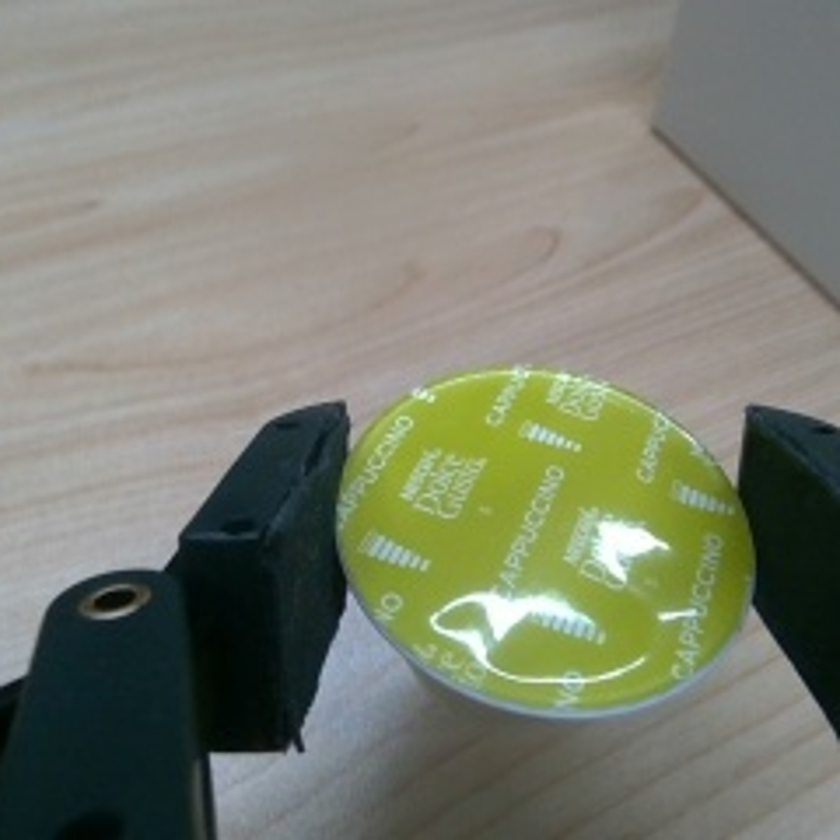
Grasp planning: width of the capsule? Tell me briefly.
The width across the capsule works out to 48 mm.
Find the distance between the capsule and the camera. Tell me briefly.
The capsule has a depth from the camera of 87 mm.
